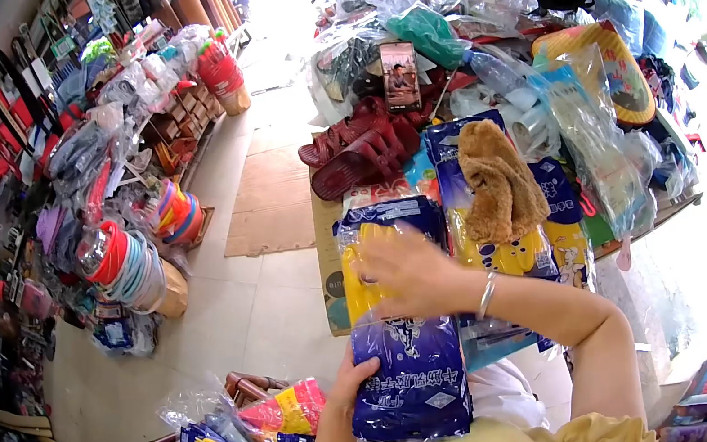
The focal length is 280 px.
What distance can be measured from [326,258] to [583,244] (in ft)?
1.528

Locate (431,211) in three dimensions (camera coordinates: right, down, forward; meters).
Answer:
(0.125, -0.015, 0.436)

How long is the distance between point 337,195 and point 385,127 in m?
0.159

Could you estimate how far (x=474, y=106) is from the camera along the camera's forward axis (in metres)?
0.538

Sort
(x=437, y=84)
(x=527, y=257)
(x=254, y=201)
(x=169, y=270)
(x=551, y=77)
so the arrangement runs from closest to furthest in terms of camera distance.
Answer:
1. (x=527, y=257)
2. (x=551, y=77)
3. (x=437, y=84)
4. (x=169, y=270)
5. (x=254, y=201)

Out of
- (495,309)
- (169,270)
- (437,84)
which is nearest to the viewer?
(495,309)

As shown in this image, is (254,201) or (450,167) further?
(254,201)

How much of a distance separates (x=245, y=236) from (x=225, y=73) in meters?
1.362

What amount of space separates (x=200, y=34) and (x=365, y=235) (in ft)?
7.612

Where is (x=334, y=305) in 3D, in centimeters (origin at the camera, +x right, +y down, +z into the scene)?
(-3.2, 14.0, 44.3)

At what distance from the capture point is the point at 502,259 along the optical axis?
0.346 metres

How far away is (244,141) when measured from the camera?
1.969 m

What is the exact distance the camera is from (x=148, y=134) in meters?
1.611

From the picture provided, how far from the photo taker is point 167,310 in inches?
48.47

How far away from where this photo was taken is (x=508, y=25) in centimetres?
54.3

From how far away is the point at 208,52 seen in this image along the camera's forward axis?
1.634 metres

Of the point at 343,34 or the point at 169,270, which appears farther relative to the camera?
the point at 169,270

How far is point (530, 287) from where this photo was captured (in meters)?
0.258

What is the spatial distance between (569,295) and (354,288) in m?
0.292

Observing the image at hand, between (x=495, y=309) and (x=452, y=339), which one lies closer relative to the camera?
(x=495, y=309)

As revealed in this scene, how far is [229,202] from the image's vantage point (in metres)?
1.670

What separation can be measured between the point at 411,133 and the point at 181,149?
193.8 cm

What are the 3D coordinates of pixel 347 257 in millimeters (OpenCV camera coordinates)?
(-8, 54, 403)
